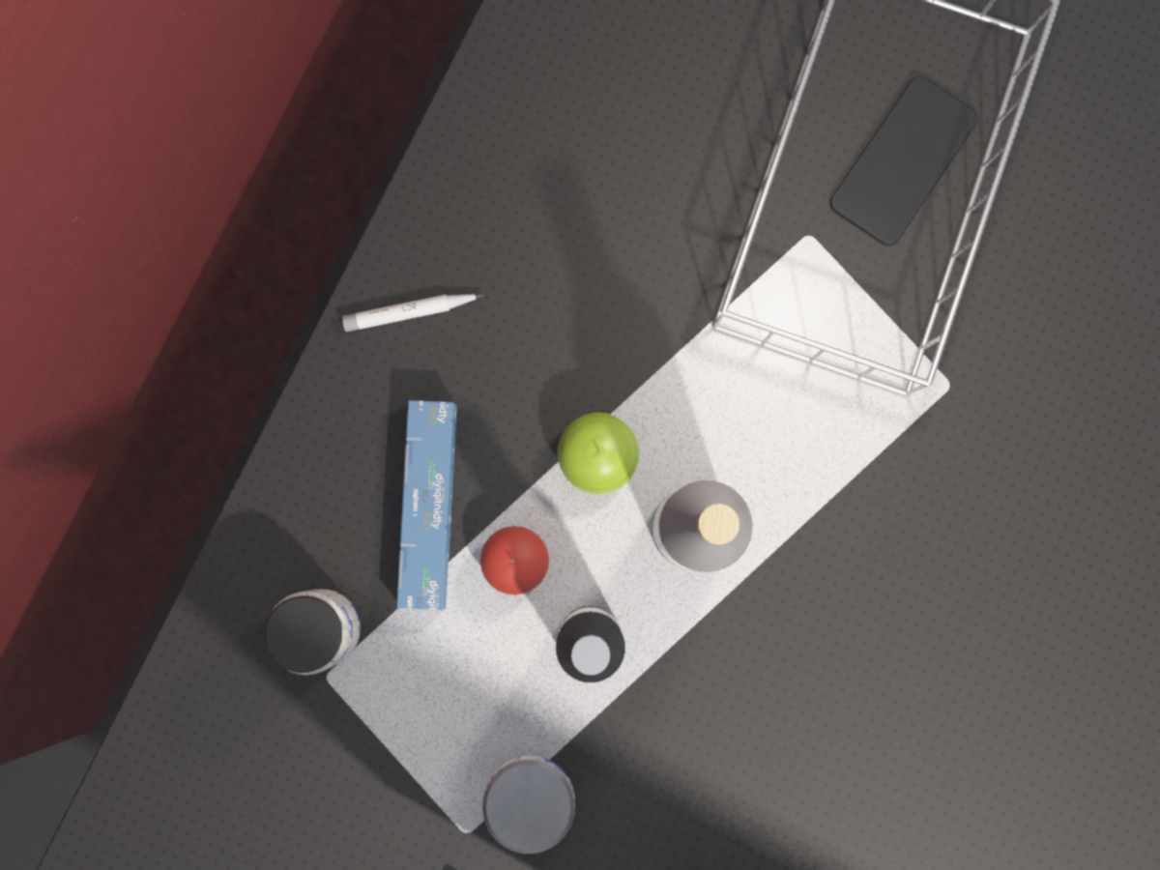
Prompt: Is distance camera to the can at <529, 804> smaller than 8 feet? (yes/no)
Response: yes

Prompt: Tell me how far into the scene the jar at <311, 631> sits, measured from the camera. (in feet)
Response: 4.3 feet

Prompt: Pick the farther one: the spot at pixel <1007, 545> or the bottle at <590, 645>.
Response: the spot at pixel <1007, 545>

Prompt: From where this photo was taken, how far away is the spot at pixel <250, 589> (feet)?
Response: 4.7 feet

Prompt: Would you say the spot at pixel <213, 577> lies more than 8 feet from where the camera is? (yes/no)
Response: no

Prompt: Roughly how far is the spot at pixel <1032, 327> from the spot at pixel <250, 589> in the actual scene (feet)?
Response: 2.6 feet

